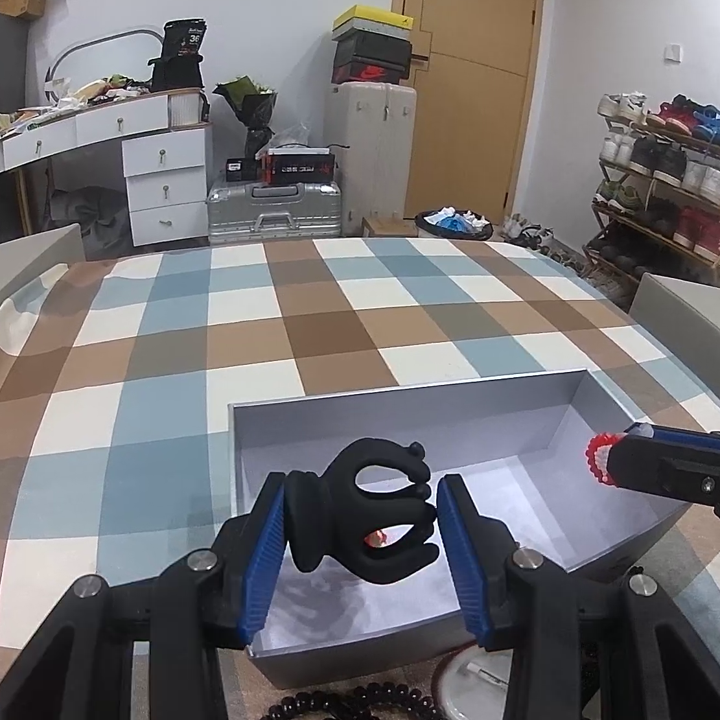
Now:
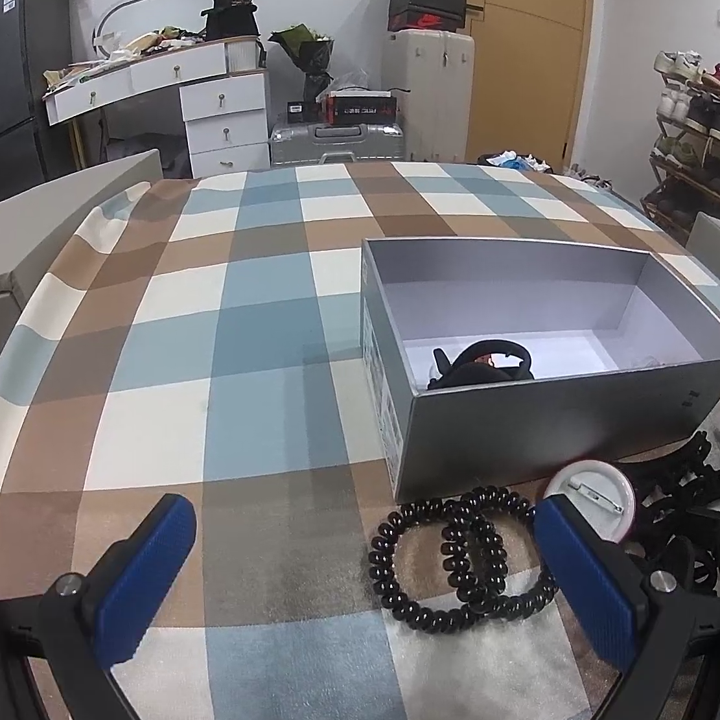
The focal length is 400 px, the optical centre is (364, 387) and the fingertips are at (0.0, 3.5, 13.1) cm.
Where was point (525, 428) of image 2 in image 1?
[417, 631]
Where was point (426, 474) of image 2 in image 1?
[306, 671]
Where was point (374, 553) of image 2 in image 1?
out of view
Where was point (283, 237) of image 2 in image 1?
[183, 348]
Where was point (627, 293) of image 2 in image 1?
[559, 413]
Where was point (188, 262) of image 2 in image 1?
[86, 378]
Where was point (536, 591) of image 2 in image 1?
out of view
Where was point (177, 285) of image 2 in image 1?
[73, 408]
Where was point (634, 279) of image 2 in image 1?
[568, 398]
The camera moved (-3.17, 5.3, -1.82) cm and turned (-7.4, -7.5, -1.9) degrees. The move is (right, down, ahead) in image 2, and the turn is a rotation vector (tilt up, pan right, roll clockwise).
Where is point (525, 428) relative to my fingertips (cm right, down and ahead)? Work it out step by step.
In image 1: (417, 631)
Lens distortion: too large to triangulate
Estimated depth ~ 12.7 cm
Right of the camera ~ 5.4 cm
Down from the camera ~ 1.4 cm
From the fingertips = (right, down, depth) - fingertips = (5.4, 1.4, 12.7) - (0.0, 3.5, 13.1) = (5.4, -2.1, -0.4) cm
If I closed now, would that point be between the fingertips? no
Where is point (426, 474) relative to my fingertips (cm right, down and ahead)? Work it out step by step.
In image 1: (306, 671)
Lens distortion: too large to triangulate
Estimated depth ~ 13.7 cm
Right of the camera = (x - centre x) * depth / focal length = (426 - 364) * 13.7 / 400 = 2.1 cm
Down from the camera = (y - centre y) * depth / focal length = (474 - 387) * 13.7 / 400 = 3.0 cm
From the fingertips = (right, down, depth) - fingertips = (2.1, 3.0, 13.7) - (0.0, 3.5, 13.1) = (2.1, -0.5, 0.6) cm
If I closed now, would that point be between the fingertips? maybe
